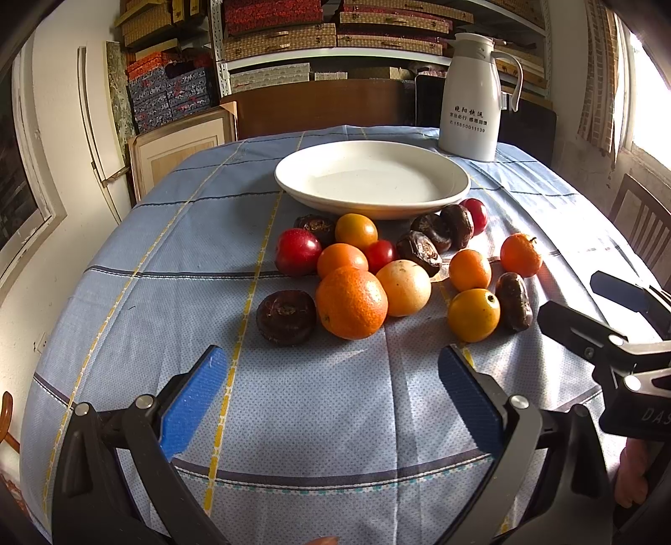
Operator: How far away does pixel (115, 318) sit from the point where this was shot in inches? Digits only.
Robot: 7.3
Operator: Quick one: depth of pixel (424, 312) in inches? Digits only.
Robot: 7.2
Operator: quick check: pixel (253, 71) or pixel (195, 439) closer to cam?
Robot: pixel (195, 439)
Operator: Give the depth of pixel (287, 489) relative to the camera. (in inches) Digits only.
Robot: 3.9
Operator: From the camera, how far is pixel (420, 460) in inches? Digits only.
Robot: 4.2
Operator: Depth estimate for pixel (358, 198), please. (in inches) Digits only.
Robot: 11.8
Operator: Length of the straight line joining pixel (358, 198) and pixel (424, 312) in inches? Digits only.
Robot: 6.8
